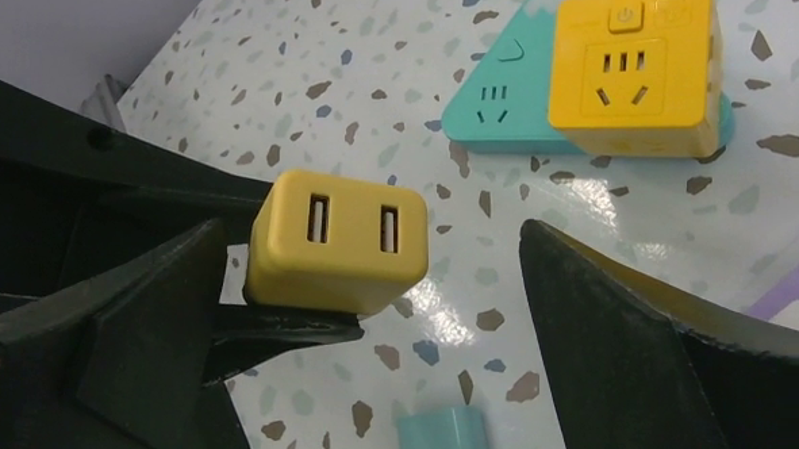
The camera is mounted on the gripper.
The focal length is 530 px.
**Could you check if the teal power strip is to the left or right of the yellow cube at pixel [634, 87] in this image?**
left

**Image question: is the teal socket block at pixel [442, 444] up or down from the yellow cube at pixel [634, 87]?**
down

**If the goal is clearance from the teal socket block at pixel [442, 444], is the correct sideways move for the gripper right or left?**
left

